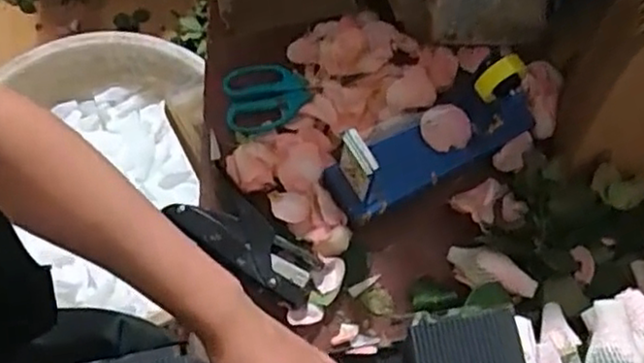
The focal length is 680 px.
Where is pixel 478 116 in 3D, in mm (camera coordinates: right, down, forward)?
(148, -61, 643)

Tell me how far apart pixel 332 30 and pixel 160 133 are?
2.110 feet

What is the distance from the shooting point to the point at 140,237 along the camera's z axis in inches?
18.76

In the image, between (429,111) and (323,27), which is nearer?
(429,111)

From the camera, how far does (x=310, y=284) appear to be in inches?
24.54

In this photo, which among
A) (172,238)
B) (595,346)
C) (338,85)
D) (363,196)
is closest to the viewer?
(595,346)

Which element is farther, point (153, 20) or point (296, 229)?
point (153, 20)

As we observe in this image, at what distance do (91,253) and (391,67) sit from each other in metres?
0.357

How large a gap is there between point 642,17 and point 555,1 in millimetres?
182

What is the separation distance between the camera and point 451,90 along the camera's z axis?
0.673 meters

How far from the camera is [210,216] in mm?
632

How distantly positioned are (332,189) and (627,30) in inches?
11.12

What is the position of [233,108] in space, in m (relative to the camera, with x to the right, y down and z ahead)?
(-0.089, -0.074, 0.684)

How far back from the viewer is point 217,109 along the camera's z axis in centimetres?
68.5

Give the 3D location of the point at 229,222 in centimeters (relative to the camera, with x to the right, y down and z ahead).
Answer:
(-8.6, 3.8, 62.9)

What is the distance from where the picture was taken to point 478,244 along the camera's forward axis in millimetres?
630

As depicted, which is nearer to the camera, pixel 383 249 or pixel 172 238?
pixel 172 238

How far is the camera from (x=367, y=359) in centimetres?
57.9

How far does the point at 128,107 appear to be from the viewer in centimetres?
129.8

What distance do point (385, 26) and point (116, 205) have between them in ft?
1.177

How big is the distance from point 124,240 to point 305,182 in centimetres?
20.6

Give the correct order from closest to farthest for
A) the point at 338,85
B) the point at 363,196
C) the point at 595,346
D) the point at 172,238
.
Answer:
the point at 595,346, the point at 172,238, the point at 363,196, the point at 338,85

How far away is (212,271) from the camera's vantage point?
50.5cm
